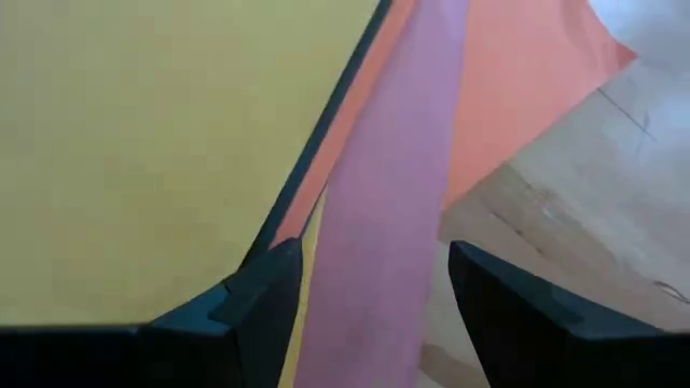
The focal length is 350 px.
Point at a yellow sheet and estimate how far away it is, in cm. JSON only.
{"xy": [164, 92], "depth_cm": 11.9}
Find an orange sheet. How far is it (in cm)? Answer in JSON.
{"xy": [542, 50], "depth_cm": 15.6}
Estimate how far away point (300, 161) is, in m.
0.126
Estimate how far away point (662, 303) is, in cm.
14.9
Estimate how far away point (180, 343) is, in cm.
4.2
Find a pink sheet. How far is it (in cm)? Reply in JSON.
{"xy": [389, 178], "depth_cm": 13.2}
